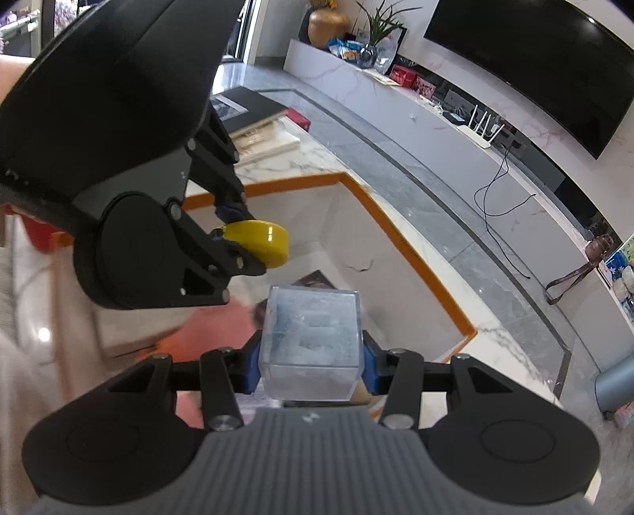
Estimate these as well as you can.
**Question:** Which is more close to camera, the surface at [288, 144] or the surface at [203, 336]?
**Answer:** surface at [203, 336]

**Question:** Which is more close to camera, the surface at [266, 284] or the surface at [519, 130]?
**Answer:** surface at [266, 284]

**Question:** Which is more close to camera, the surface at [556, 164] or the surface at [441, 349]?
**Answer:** surface at [441, 349]

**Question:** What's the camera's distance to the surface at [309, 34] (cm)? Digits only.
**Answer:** 174.5

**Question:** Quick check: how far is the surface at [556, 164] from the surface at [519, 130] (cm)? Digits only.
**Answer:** 28.4

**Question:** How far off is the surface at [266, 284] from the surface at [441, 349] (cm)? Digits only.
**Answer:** 19.9

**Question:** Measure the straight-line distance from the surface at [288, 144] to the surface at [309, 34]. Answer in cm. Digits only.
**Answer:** 197.5

